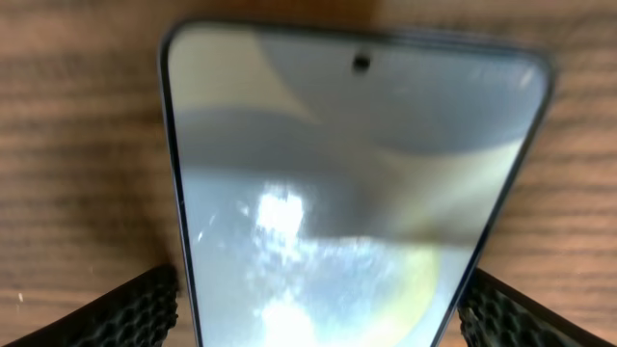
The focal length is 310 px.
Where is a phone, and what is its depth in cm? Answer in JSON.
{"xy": [350, 135], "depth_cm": 6.8}
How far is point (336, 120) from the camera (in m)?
0.066
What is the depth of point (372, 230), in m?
0.080
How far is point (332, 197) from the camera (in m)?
0.075
